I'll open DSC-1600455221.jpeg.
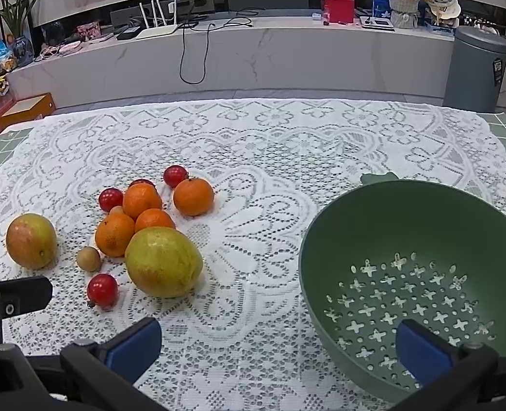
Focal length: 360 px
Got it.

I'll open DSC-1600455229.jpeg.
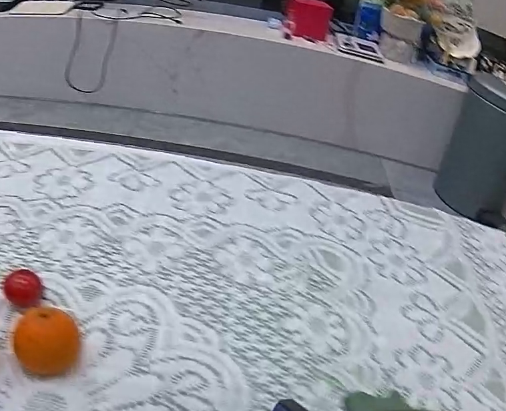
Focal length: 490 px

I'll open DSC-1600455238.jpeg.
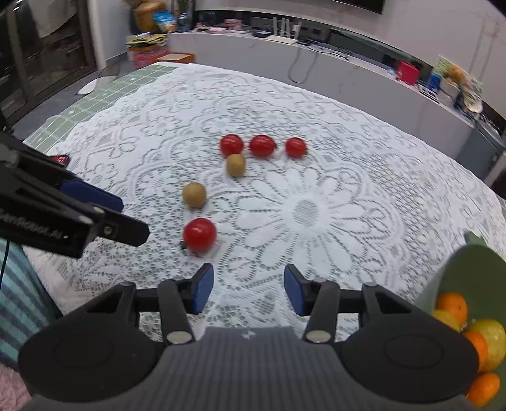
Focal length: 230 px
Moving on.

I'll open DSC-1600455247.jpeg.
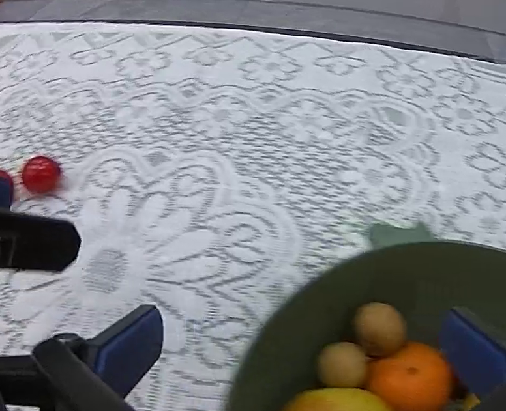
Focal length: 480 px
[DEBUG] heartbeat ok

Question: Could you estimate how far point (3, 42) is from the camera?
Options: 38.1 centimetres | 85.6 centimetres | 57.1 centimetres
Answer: 57.1 centimetres

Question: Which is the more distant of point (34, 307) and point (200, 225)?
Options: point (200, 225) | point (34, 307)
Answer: point (200, 225)

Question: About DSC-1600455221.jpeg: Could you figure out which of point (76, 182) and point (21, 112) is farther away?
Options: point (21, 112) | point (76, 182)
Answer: point (21, 112)

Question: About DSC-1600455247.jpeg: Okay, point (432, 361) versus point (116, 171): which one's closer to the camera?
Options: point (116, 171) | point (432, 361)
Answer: point (432, 361)

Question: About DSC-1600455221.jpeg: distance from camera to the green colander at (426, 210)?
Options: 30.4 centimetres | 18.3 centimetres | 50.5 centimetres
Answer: 30.4 centimetres

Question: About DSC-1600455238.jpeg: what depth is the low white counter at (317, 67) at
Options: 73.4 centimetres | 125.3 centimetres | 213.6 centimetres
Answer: 125.3 centimetres

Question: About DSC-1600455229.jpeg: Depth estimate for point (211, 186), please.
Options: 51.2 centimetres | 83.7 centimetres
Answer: 51.2 centimetres

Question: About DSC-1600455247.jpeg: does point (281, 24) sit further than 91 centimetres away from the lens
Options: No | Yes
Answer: Yes

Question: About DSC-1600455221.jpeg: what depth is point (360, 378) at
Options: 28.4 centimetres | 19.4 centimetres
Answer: 19.4 centimetres

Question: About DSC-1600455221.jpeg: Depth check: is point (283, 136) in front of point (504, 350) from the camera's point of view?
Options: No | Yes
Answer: No

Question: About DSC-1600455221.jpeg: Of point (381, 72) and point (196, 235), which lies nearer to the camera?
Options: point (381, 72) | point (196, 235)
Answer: point (196, 235)

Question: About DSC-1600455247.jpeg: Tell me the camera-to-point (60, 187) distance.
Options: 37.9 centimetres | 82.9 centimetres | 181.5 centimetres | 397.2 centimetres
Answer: 37.9 centimetres

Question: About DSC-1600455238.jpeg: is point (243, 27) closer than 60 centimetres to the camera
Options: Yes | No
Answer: No

